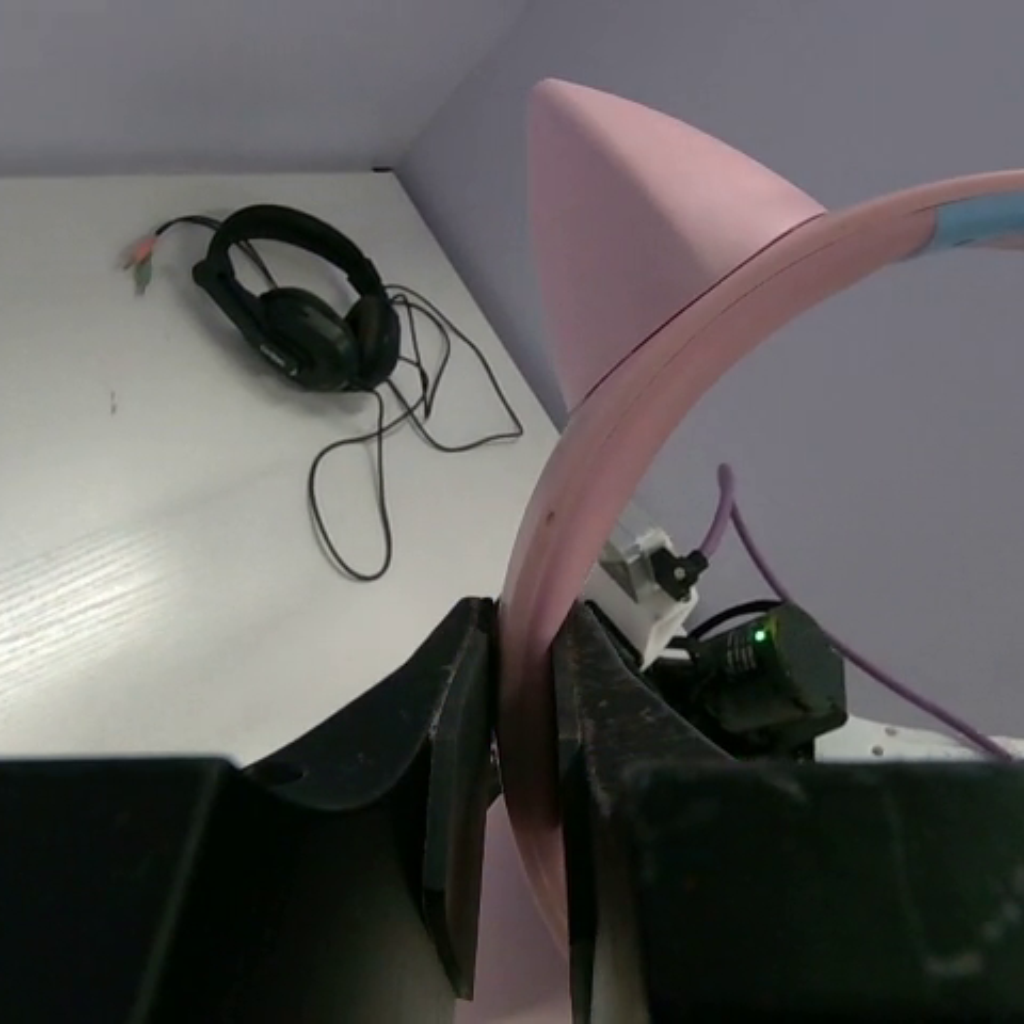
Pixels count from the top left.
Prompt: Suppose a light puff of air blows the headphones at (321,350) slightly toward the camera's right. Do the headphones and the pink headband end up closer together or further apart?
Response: closer together

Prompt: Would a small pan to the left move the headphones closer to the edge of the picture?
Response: no

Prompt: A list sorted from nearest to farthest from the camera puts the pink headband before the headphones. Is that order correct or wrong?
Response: correct

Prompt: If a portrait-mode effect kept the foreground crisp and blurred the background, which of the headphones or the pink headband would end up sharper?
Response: the pink headband

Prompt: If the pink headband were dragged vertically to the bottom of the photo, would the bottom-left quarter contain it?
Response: no

